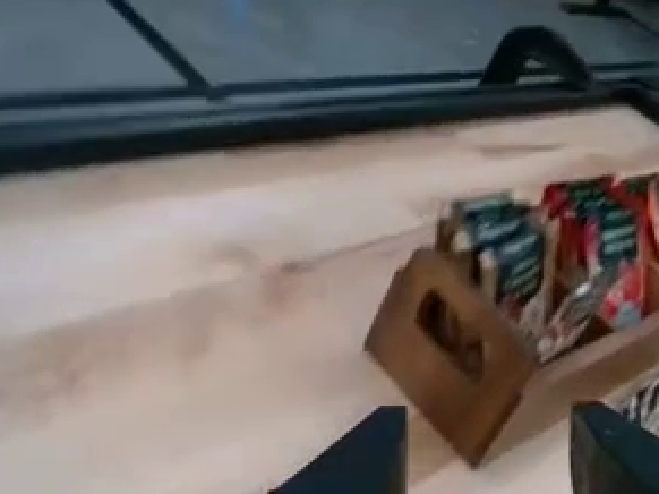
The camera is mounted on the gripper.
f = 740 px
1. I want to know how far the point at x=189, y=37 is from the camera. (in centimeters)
Around 242.0 centimeters.
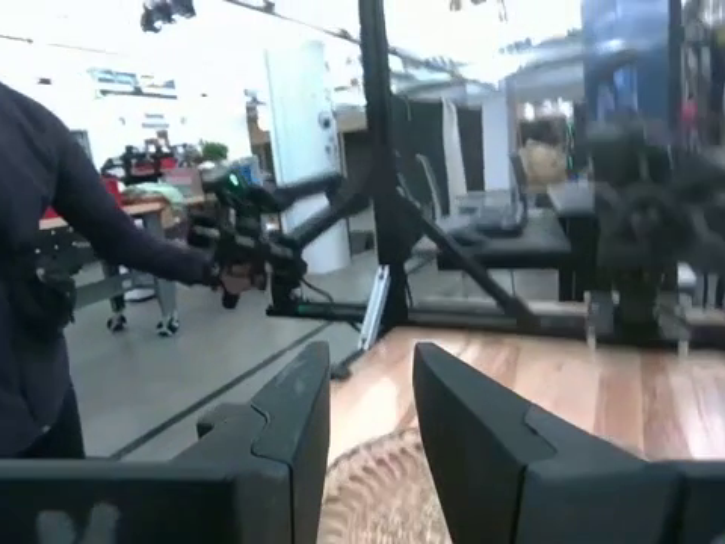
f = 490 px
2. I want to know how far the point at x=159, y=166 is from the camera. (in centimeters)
Around 445.9 centimeters.
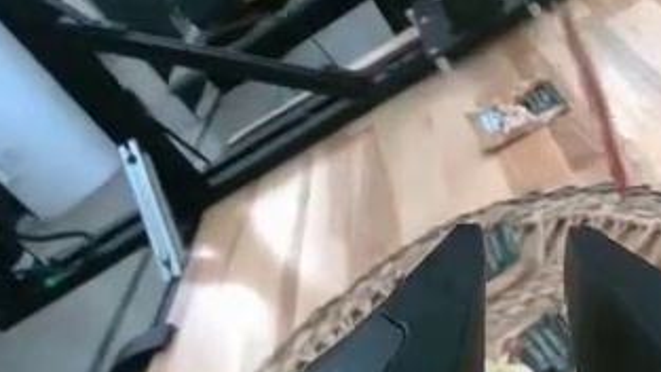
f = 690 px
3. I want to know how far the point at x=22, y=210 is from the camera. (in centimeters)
Around 425.5 centimeters.
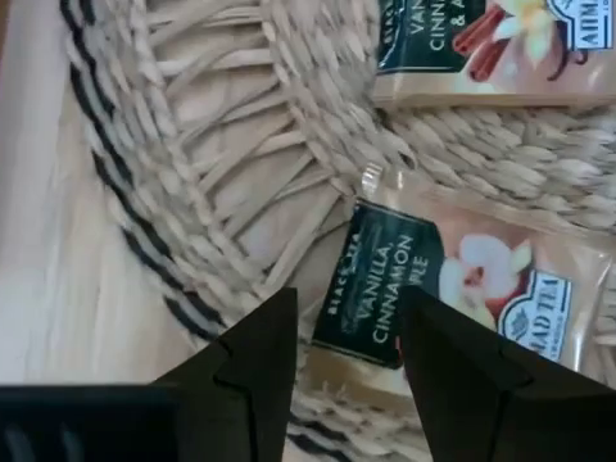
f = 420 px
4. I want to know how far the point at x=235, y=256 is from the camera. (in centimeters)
Around 12.5 centimeters.
